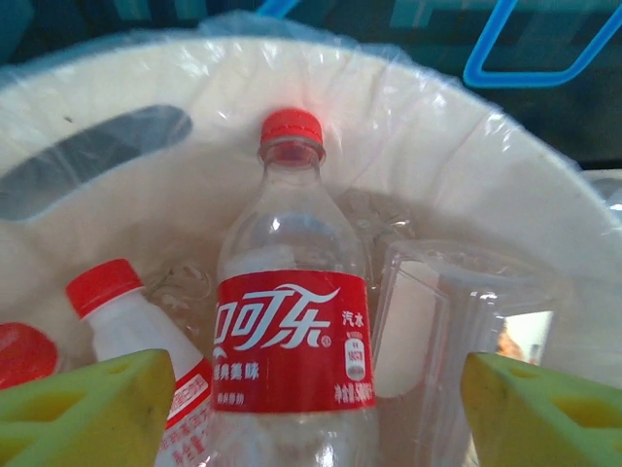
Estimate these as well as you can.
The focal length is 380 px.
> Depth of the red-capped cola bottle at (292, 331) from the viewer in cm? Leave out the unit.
12.3
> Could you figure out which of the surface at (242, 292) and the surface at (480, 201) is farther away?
surface at (480, 201)
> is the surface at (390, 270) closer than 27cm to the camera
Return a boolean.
true
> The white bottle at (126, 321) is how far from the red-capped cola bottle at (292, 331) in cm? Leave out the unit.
9.0
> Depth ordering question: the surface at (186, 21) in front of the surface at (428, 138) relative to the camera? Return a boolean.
false
